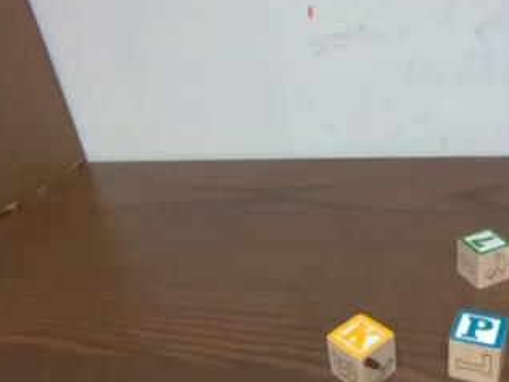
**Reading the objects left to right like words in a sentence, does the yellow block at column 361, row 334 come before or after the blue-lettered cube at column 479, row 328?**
before

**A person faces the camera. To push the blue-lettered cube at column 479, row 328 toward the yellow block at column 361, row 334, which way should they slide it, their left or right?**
right

